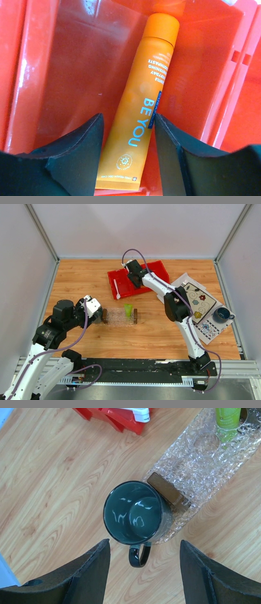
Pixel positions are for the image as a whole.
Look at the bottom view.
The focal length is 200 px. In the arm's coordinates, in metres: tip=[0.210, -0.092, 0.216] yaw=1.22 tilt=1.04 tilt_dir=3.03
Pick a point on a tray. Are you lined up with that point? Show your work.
Tray: pixel (206, 456)
Where the gripper would land if lowered straight down: (189, 541)
Offset right in the image ≈ 0.037 m
Offset up in the image ≈ 0.116 m
Image right, in the arm's axes = (cos(yaw), sin(yaw)) = (cos(1.22), sin(1.22)) = (0.344, 0.939)
Image up, in the arm's axes = (-sin(yaw), cos(yaw)) = (-0.939, 0.344)
Move = offset right × image right + offset up × image up = 0.037 × (0.344, 0.939) + 0.116 × (-0.939, 0.344) = (-0.096, 0.075) m
Target = tip + move = (0.210, -0.092) + (-0.096, 0.075) = (0.114, -0.017) m
Length of the move = √((-0.096)² + 0.075²) = 0.122 m
Lined up (within 0.02 m)? 0.122 ≥ 0.02, so no
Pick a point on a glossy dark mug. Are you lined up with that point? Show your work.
Glossy dark mug: pixel (134, 513)
Where the gripper would land if lowered straight down: (189, 541)
Offset right in the image ≈ -0.095 m
Offset up in the image ≈ 0.050 m
Image right, in the arm's axes = (cos(yaw), sin(yaw)) = (cos(1.22), sin(1.22)) = (0.344, 0.939)
Image up, in the arm's axes = (-sin(yaw), cos(yaw)) = (-0.939, 0.344)
Move = offset right × image right + offset up × image up = -0.095 × (0.344, 0.939) + 0.050 × (-0.939, 0.344) = (-0.080, -0.072) m
Target = tip + move = (0.210, -0.092) + (-0.080, -0.072) = (0.130, -0.164) m
Length of the move = √((-0.080)² + (-0.072)²) = 0.108 m
Lined up (within 0.02 m)? 0.108 ≥ 0.02, so no
